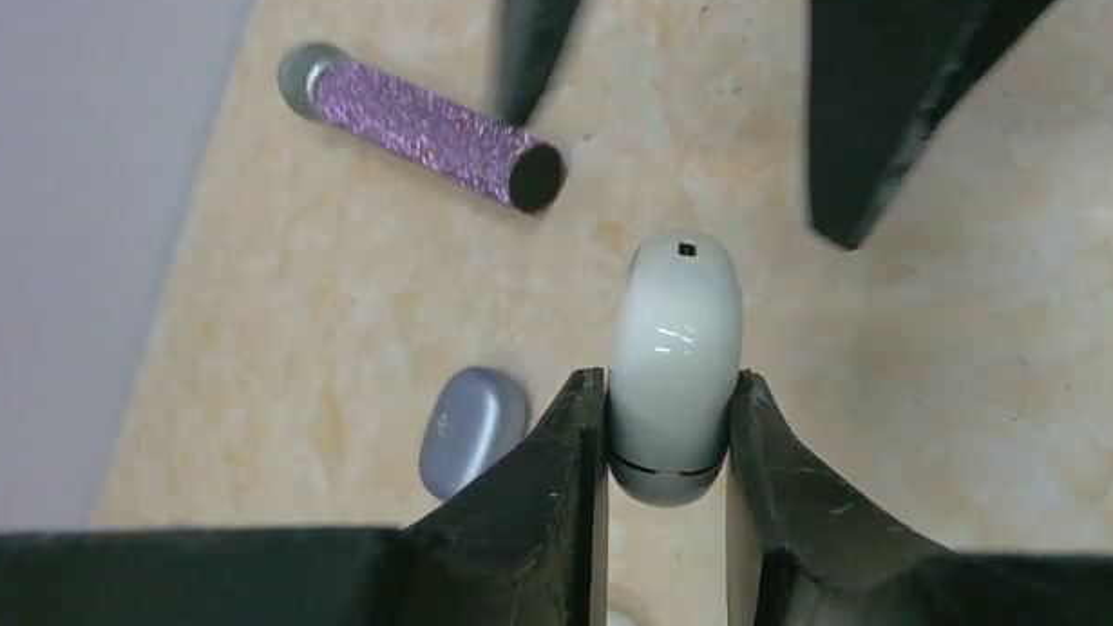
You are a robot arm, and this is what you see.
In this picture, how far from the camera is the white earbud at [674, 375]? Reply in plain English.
The z-distance from the camera to the white earbud at [674, 375] is 0.126 m.

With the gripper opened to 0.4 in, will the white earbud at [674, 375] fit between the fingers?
No.

